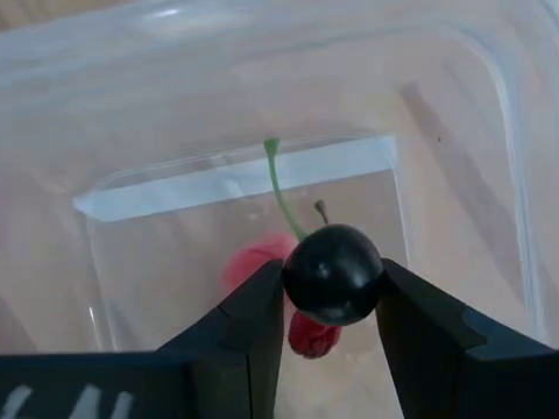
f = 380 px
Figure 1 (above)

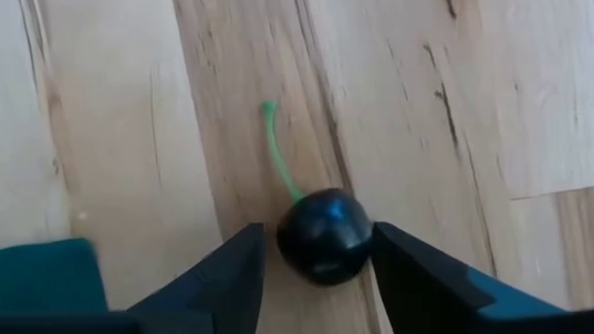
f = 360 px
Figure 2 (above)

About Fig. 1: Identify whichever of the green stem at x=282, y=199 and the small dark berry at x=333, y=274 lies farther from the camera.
The green stem is deeper.
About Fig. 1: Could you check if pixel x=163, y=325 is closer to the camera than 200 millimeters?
Yes.
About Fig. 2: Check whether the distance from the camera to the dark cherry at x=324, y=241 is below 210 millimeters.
Yes.
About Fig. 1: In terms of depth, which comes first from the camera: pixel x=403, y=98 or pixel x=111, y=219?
Closer: pixel x=403, y=98
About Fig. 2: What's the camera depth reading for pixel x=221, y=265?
It's about 74 millimeters away.
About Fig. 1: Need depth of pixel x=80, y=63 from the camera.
That's 139 millimeters.
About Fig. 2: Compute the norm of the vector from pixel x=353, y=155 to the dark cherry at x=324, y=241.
Close to 27 millimeters.
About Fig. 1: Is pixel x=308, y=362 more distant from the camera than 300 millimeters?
No.
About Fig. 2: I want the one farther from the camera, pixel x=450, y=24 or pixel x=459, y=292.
That would be pixel x=450, y=24.
